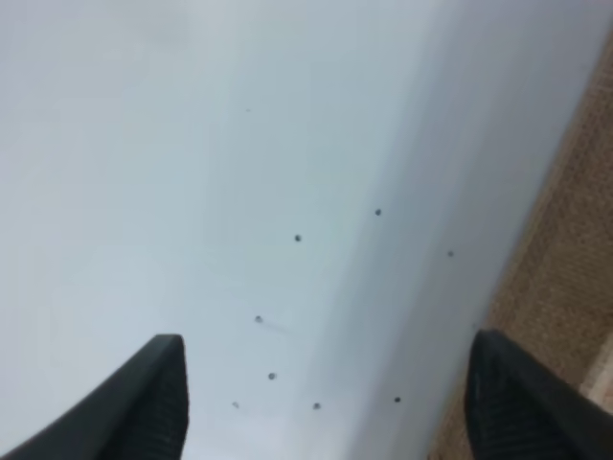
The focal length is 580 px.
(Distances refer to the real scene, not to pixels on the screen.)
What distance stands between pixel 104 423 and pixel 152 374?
0.050 feet

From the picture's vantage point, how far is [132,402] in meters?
0.092

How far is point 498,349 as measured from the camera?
4.30 inches

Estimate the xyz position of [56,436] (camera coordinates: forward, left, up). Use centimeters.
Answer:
(8.4, 3.6, -2.9)

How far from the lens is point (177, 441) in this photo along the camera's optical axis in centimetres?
11.3

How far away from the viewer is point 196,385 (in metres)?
0.203

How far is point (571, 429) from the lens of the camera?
0.276ft

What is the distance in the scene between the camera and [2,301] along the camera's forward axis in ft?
0.651

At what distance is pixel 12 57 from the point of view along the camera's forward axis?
7.01 inches

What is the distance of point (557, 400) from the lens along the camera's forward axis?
92 millimetres

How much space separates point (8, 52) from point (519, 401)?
0.171 meters

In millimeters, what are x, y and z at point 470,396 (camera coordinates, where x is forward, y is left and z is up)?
(120, -33, -33)

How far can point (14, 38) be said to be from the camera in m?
0.177

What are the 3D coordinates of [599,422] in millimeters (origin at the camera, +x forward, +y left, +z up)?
(87, -42, -28)

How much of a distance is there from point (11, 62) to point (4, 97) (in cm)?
1.1
